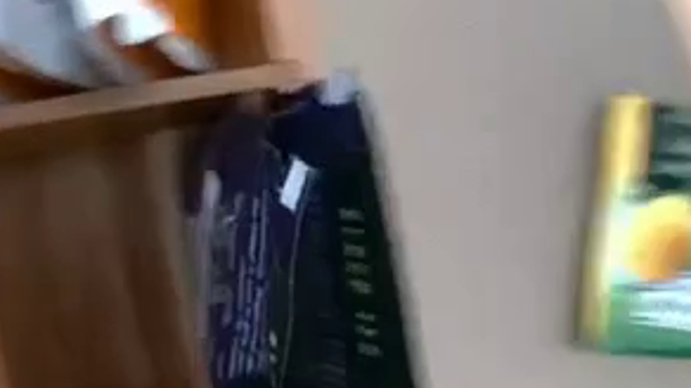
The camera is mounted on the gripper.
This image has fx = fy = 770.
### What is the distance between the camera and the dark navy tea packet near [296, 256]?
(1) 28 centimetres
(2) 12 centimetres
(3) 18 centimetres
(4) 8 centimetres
2

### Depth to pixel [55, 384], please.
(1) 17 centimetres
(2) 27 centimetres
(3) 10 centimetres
1

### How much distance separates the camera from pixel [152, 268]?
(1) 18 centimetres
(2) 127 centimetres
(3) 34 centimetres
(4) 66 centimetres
1

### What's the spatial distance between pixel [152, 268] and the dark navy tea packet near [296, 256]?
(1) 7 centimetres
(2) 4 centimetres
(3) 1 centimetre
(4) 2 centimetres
1

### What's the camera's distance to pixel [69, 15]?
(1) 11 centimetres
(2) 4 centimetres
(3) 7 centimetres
1

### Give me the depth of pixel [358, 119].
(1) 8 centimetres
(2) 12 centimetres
2

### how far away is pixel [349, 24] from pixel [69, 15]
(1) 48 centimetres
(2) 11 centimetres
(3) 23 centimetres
2

